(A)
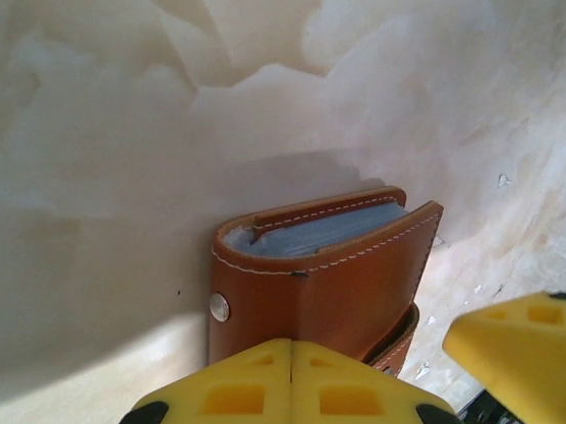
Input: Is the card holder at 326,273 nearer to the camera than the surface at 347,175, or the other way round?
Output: the card holder at 326,273
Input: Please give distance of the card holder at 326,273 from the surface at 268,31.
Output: 5.3 centimetres
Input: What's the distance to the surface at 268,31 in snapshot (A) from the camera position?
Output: 8.4 centimetres
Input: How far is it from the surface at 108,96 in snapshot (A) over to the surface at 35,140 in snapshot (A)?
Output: 1.4 centimetres
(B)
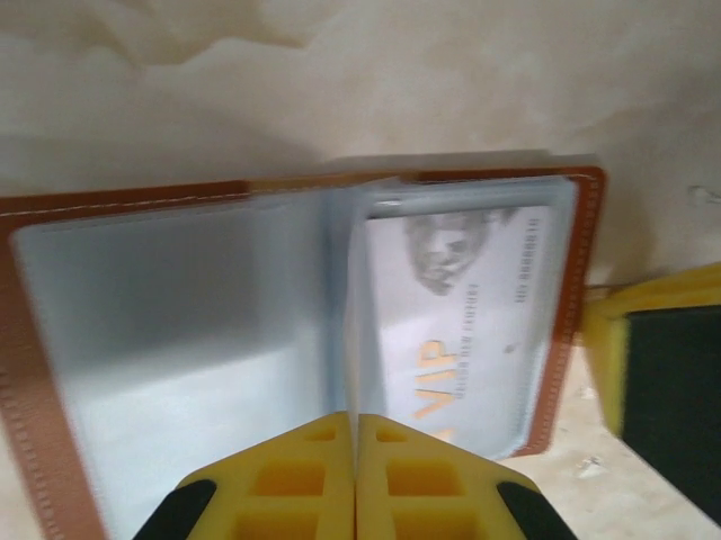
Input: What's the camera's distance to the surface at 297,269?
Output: 11.6 centimetres
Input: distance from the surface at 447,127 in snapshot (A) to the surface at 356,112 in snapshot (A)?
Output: 5.0 centimetres
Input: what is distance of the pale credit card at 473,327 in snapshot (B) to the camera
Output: 13.0 centimetres
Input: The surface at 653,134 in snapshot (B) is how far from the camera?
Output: 13.0 centimetres
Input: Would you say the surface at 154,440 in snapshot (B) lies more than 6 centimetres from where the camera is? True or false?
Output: true
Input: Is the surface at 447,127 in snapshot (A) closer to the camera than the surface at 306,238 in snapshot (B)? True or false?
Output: false
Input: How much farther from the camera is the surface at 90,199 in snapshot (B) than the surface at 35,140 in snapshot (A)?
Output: 3.3 centimetres
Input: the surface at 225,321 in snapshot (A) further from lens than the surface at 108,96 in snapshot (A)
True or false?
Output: true
